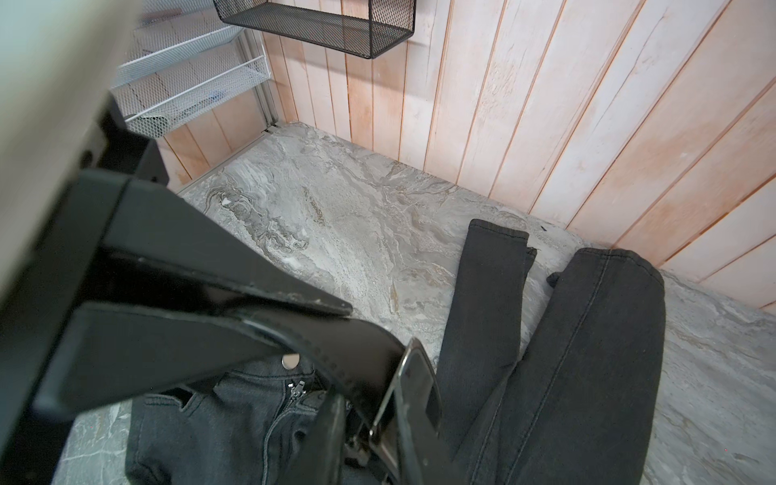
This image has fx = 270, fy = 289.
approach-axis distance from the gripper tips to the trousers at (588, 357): 182 mm.
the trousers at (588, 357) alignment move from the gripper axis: Right by 269 mm, then down by 187 mm.
